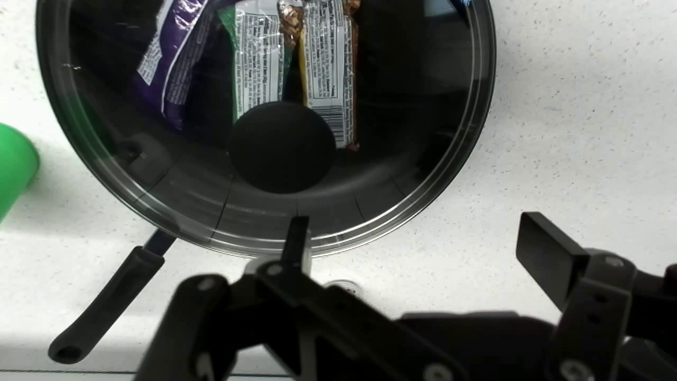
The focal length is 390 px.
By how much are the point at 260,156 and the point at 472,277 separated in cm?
36.4

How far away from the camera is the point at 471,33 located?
24.6 cm

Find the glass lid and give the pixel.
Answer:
(402, 106)

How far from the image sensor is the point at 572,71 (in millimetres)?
328

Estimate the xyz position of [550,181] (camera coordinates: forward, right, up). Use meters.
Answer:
(0.399, 0.216, 0.004)

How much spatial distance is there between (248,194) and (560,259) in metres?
0.28

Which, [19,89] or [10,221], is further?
[10,221]

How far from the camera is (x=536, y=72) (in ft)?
1.07

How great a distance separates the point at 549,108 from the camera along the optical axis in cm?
34.7

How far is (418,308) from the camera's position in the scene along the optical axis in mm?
509

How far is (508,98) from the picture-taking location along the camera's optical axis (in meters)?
0.34

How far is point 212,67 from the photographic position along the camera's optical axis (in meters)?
0.29

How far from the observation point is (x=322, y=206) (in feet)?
1.18

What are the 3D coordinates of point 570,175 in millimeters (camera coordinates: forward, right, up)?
(397, 234, 11)

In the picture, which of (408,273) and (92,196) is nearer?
(92,196)

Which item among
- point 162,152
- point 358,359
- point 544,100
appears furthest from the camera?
point 544,100

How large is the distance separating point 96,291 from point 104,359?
0.14 meters

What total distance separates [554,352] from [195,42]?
25.7cm
